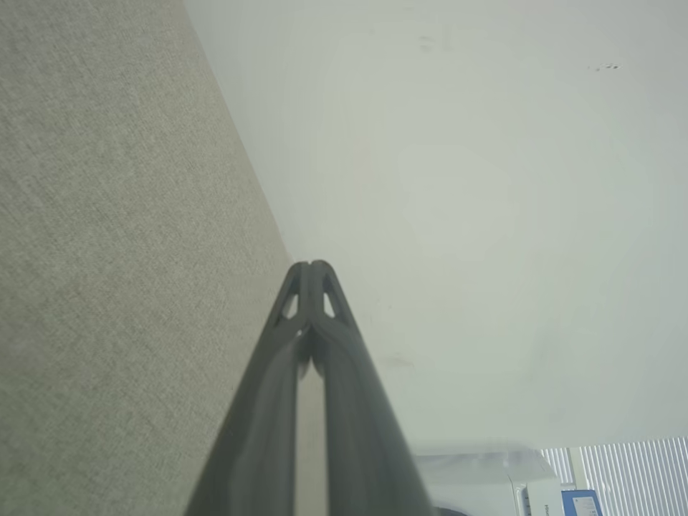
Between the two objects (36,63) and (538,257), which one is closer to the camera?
(36,63)

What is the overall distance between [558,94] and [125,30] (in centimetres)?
57.4

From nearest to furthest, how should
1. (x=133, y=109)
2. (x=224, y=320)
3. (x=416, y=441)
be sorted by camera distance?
(x=133, y=109)
(x=224, y=320)
(x=416, y=441)

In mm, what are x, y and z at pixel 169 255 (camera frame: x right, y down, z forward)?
(-115, -2, 224)

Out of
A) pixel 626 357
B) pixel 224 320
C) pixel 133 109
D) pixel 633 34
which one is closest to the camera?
pixel 133 109

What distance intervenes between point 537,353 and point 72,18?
1.015m

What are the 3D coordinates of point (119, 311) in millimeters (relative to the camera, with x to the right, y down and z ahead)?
(-121, 29, 181)

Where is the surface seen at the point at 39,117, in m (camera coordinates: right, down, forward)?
(-0.142, -0.065, 0.148)

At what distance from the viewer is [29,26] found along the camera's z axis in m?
0.147

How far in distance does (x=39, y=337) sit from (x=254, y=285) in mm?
202

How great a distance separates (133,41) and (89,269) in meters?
0.161

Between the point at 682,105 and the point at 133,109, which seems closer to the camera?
the point at 133,109

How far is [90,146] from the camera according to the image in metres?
0.174

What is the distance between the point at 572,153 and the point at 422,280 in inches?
13.97

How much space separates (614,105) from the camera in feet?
1.754

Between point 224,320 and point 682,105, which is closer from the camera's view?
point 224,320

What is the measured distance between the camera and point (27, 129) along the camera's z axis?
0.466 ft

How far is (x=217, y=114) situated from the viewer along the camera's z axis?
0.320m

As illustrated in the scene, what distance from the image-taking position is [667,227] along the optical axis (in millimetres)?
659

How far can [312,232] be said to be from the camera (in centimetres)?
70.3

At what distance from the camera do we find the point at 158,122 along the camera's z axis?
23.2cm

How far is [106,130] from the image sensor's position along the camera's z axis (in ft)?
0.610

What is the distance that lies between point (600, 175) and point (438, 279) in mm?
341
